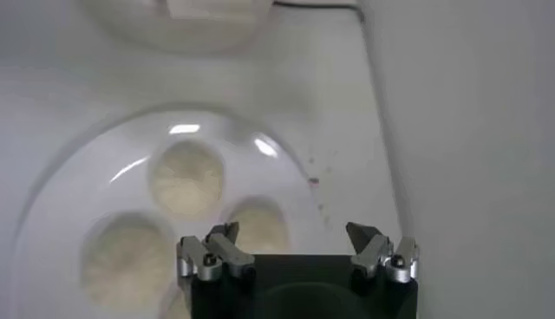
<question>Relative to the camera, is the spot at pixel (13, 112) nearer than the spot at pixel (379, 158)?</question>
<answer>Yes</answer>
<question>Relative to the camera, is the spot at pixel (503, 234) nearer than the spot at pixel (29, 156)?</question>
<answer>No</answer>
<question>Camera-to-spot at pixel (145, 114) range? Give it in cm. A rough figure will do.</question>
<answer>34</answer>
